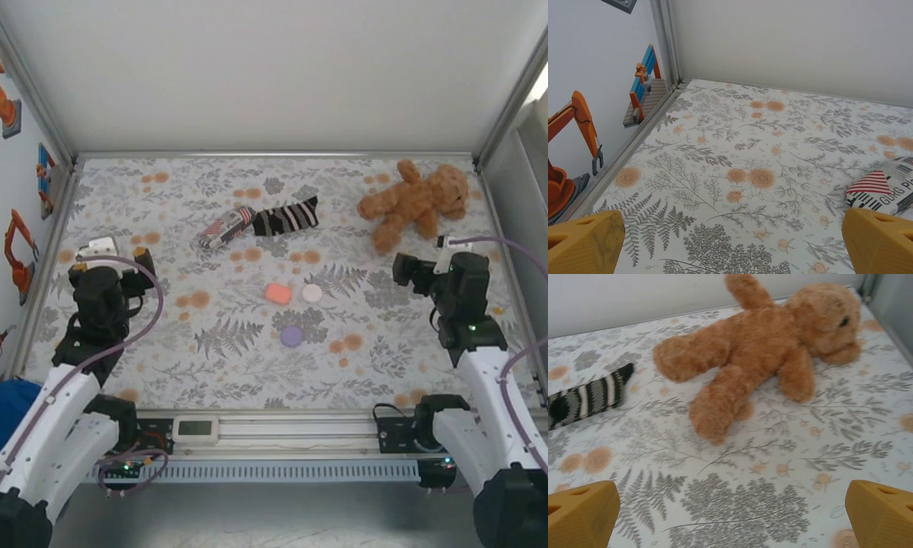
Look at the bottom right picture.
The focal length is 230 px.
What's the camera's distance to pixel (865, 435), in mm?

282 mm.

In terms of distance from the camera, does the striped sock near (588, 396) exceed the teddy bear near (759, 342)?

Yes.

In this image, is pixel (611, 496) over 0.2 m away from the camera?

No.

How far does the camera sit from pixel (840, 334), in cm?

32.3 cm.

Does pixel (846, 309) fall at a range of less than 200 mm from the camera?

No.

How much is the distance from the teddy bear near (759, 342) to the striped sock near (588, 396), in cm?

29.4 cm.

